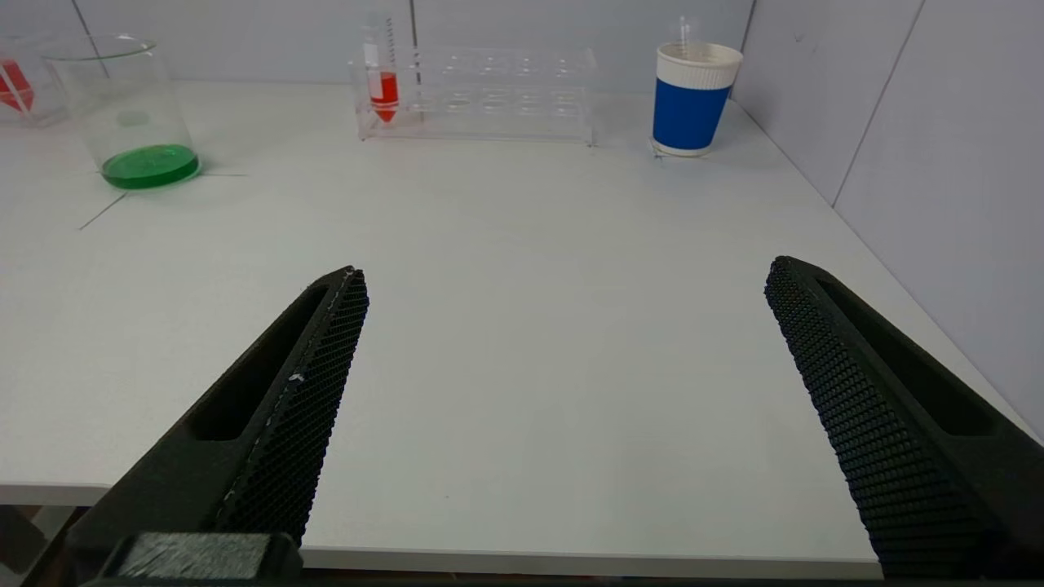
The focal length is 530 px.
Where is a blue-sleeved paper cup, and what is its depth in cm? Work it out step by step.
Location: (694, 80)
Edge pixels: (693, 156), (700, 44)
Span in pixels = sqrt((700 - 693)^2 + (156 - 44)^2) = 112 px
True span ≈ 10.8 cm
Depth = focal length * true span / span in pixels = 530 * 10.8 / 112 = 51.1 cm
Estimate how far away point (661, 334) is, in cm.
32.2
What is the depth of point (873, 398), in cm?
8.7
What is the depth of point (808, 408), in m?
0.28
